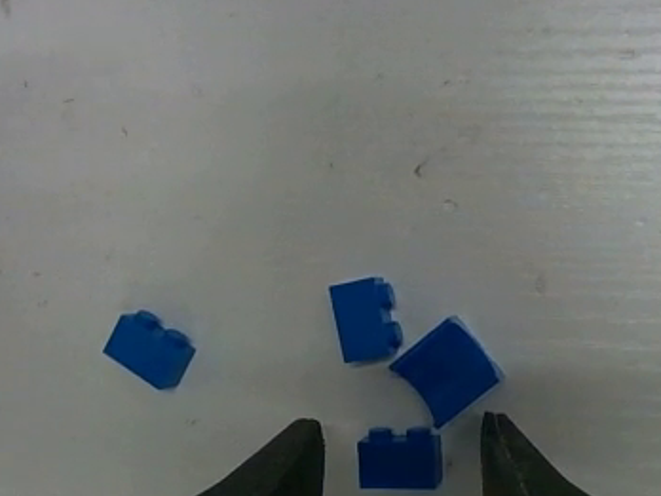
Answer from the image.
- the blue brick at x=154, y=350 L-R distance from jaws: 2.1 inches to the left
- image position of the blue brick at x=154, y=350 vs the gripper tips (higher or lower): higher
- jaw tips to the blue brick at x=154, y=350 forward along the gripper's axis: 0.8 inches
